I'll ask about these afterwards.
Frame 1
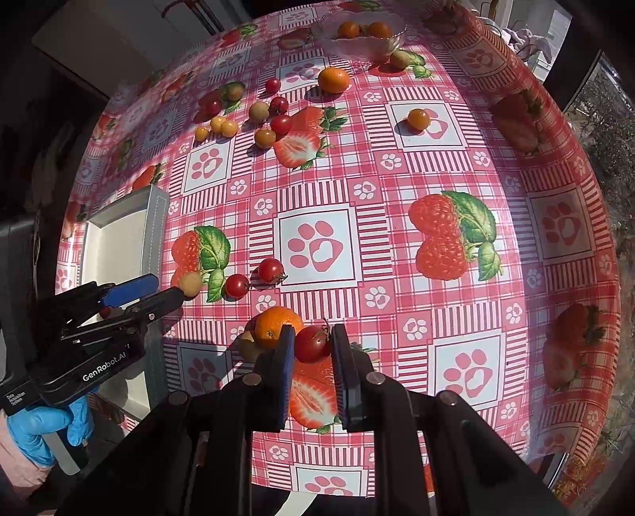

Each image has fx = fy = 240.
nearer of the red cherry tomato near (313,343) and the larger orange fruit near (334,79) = The red cherry tomato.
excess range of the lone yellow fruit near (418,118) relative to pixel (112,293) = 25 mm.
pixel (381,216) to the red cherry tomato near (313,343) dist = 136 mm.
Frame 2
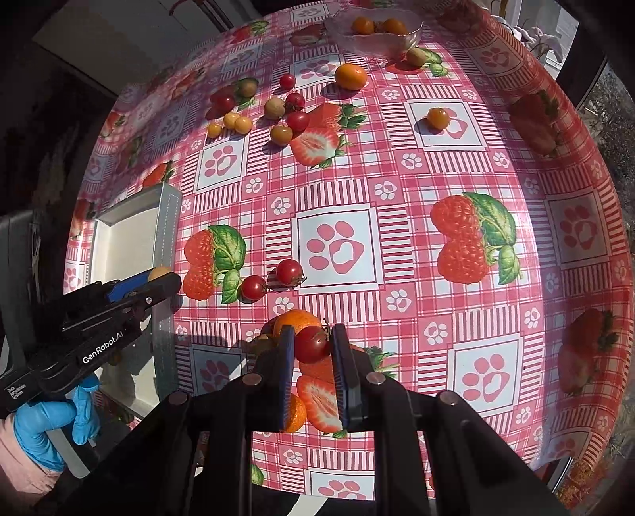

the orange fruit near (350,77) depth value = 198 mm.
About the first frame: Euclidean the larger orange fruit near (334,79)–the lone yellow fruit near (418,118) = 101 mm.
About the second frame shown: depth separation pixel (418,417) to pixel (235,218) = 178 mm.
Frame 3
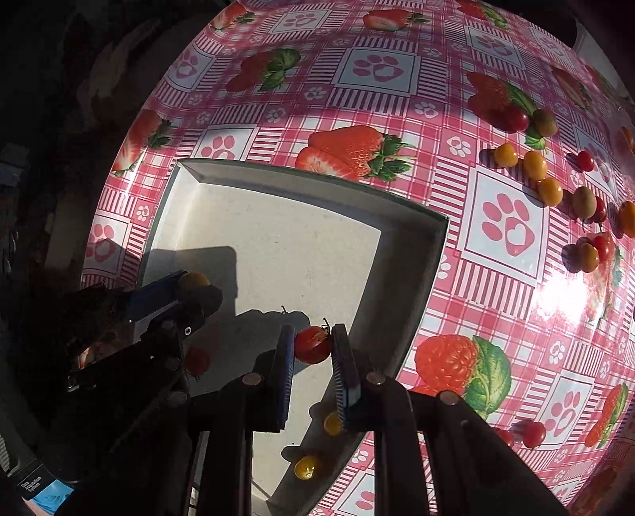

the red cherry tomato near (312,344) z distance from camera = 111 mm.
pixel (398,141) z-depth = 157 mm.
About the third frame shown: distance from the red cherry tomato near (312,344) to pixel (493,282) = 126 mm.
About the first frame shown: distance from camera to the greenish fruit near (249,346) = 193 mm.
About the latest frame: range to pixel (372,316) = 152 mm.
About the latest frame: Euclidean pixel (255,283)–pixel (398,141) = 152 mm.
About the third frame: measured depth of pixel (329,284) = 161 mm.
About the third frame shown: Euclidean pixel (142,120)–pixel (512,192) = 369 mm.
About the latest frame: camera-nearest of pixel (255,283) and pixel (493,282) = Pixel (493,282).
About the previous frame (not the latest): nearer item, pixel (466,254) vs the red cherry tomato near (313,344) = The red cherry tomato near (313,344).
